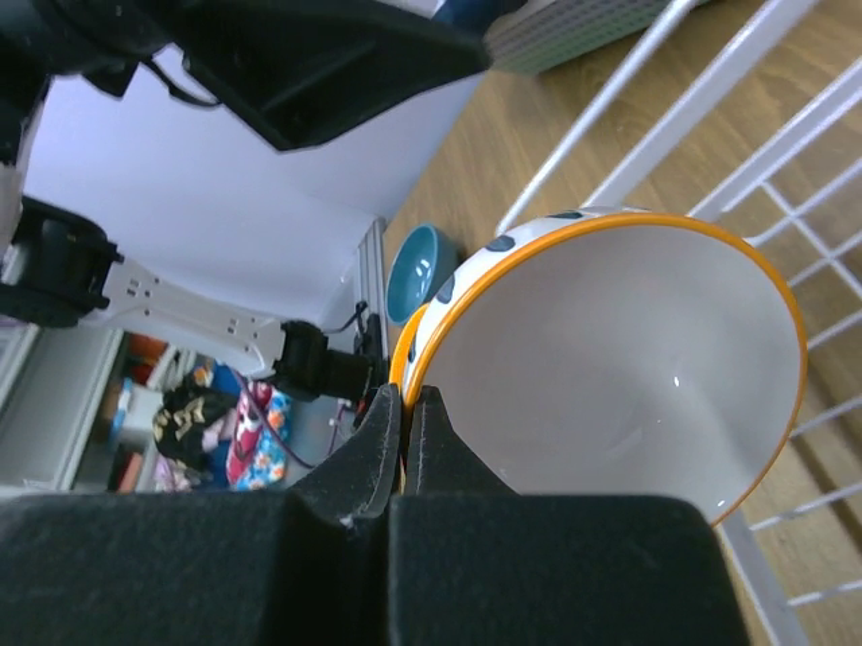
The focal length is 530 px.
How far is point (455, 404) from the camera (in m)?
0.17
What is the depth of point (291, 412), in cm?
92.4
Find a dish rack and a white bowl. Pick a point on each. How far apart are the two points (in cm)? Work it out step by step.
Dish rack: at (818, 225), depth: about 25.8 cm
White bowl: at (617, 353), depth: about 17.9 cm
Difference in the image plane: about 14.0 cm
Depth difference = 25.8 - 17.9 = 7.9 cm
Distance = sqrt(difference in the image plane^2 + depth difference^2) = sqrt(14.0^2 + 7.9^2) = 16.1 cm
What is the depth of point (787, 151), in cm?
22.7
